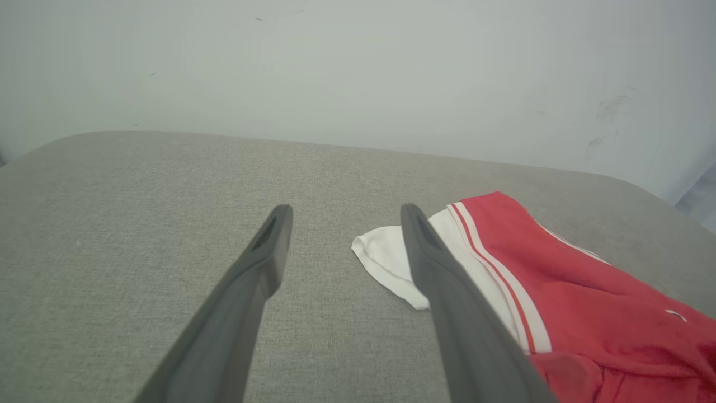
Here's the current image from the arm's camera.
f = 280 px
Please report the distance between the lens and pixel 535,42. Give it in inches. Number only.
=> 22.0
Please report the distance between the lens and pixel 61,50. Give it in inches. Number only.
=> 19.1
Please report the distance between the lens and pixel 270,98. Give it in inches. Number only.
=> 22.6
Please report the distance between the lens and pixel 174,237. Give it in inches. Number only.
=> 9.5
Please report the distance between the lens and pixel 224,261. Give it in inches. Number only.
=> 9.0
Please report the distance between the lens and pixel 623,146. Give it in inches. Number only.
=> 28.6
